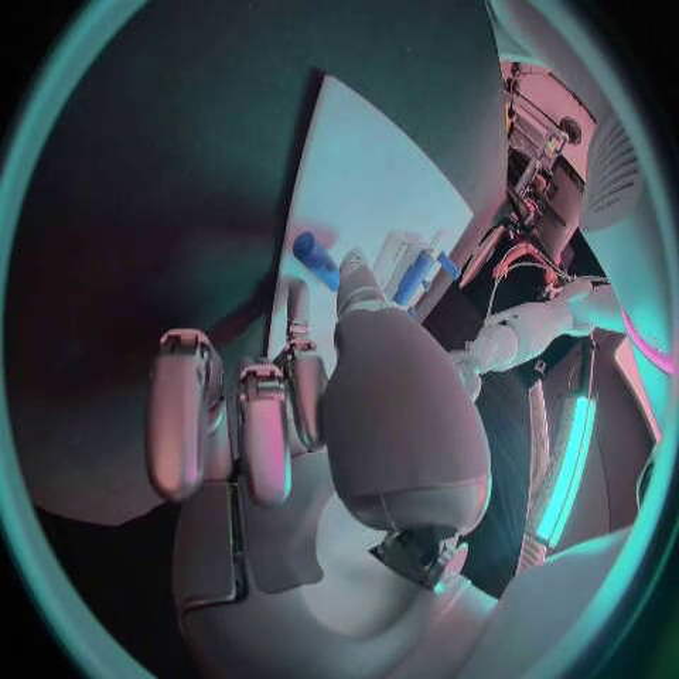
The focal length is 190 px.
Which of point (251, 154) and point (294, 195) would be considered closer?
point (251, 154)

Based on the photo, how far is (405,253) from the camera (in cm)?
17.8

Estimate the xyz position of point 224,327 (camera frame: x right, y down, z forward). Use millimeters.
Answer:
(-76, -6, 117)

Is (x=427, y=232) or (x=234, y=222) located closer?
(x=234, y=222)

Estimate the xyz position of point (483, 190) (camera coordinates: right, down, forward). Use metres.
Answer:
(0.274, -0.218, 0.247)

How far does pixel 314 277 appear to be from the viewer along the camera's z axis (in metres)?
0.142

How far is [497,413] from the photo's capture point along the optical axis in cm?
138.2

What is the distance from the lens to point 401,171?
12.0cm

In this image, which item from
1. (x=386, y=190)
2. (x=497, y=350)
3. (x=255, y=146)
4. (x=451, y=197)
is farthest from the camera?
(x=497, y=350)

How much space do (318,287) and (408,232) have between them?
0.112 m

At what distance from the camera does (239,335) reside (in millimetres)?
132

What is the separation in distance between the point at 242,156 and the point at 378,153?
0.084 m

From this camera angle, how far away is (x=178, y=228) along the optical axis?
0.205 feet

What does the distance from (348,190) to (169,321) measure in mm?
126

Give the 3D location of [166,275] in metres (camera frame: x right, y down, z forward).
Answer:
(-0.084, -0.025, 0.070)

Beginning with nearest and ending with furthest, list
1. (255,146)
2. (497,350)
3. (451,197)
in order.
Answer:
1. (255,146)
2. (451,197)
3. (497,350)

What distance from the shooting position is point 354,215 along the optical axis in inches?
4.90

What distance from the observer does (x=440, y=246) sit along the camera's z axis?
10.54 inches

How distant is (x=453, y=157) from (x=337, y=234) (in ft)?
0.502

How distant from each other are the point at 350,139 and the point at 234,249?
8.0 centimetres

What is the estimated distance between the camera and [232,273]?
0.320ft

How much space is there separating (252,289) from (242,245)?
28 mm

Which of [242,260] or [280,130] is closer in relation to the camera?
[280,130]
